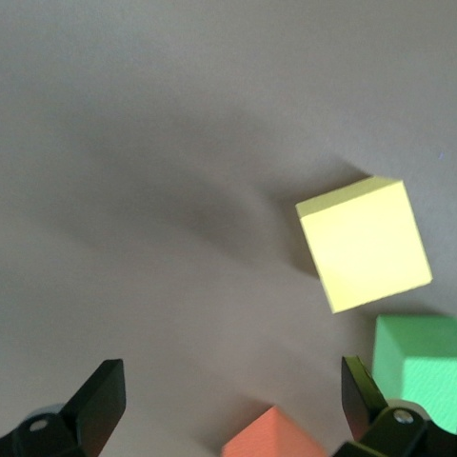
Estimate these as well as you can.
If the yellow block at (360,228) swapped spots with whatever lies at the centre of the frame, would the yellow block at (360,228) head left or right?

left

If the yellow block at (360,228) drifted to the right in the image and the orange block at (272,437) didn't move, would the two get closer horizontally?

no

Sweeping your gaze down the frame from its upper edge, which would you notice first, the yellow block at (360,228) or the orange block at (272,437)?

the yellow block

